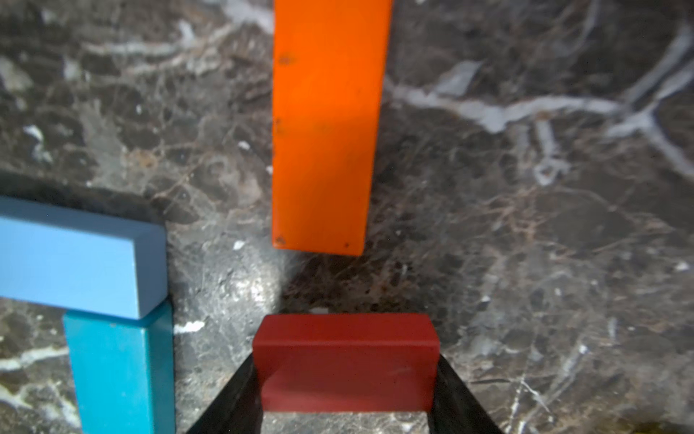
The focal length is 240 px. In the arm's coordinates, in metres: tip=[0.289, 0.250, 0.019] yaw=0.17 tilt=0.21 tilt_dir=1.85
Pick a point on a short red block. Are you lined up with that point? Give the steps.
Short red block: at (358, 362)
Where the gripper would land: (345, 360)
Offset right in the image ≈ 0.004 m
Offset up in the image ≈ 0.012 m
Image right, in the arm's axes = (cos(yaw), sin(yaw)) = (cos(0.17), sin(0.17)) = (0.986, 0.169)
Image up, in the arm's axes = (-sin(yaw), cos(yaw)) = (-0.169, 0.986)
Move = offset right × image right + offset up × image up = 0.004 × (0.986, 0.169) + 0.012 × (-0.169, 0.986) = (0.002, 0.013) m
New position = tip + move = (0.289, 0.250) + (0.002, 0.013) = (0.291, 0.263) m
Length of the move = √(0.002² + 0.013²) = 0.013 m
Lined up (within 0.02 m)? 0.013 < 0.02, so yes
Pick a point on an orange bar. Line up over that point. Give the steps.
Orange bar: at (331, 35)
Where the gripper would land: (345, 360)
Offset right in the image ≈ -0.004 m
Offset up in the image ≈ 0.101 m
Image right, in the arm's axes = (cos(yaw), sin(yaw)) = (cos(0.17), sin(0.17)) = (0.986, 0.169)
Image up, in the arm's axes = (-sin(yaw), cos(yaw)) = (-0.169, 0.986)
Move = offset right × image right + offset up × image up = -0.004 × (0.986, 0.169) + 0.101 × (-0.169, 0.986) = (-0.021, 0.099) m
New position = tip + move = (0.289, 0.250) + (-0.021, 0.099) = (0.268, 0.349) m
Length of the move = √((-0.021)² + 0.099²) = 0.101 m
Lined up already (within 0.02 m)? 0.101 ≥ 0.02, so no
